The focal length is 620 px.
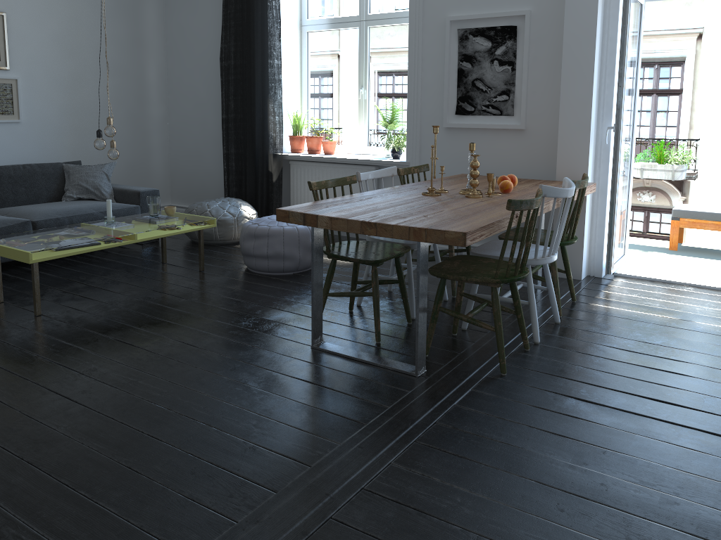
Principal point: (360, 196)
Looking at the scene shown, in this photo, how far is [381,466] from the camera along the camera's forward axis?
83.0 inches

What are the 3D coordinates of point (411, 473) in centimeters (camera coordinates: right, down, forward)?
(17, 93, 207)

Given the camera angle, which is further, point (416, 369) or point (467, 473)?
point (416, 369)

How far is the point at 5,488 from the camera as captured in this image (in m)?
1.97

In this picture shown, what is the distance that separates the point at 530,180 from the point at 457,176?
1.77 ft

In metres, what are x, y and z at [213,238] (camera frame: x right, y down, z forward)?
(-1.30, 0.38, 5.49)

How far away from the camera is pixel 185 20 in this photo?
671cm

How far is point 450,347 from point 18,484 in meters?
1.97

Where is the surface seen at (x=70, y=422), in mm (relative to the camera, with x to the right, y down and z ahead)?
(-1113, 872, 2382)

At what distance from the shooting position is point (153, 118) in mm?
6875

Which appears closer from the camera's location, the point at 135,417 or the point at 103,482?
the point at 103,482

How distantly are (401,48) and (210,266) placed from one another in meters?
2.69

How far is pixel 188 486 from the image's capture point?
1.99 meters

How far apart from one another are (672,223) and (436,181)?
251cm

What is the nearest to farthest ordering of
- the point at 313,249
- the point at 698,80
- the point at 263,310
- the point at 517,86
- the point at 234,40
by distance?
1. the point at 313,249
2. the point at 263,310
3. the point at 517,86
4. the point at 234,40
5. the point at 698,80

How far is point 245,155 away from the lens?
625 centimetres

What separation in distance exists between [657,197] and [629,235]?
0.94 meters

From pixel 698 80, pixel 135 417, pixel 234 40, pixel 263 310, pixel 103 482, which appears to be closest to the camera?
pixel 103 482

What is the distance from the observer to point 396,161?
5.41 m

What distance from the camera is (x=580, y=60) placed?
14.1ft

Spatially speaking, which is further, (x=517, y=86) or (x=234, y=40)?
(x=234, y=40)

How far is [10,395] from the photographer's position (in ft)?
8.54

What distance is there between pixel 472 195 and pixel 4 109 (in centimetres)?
438
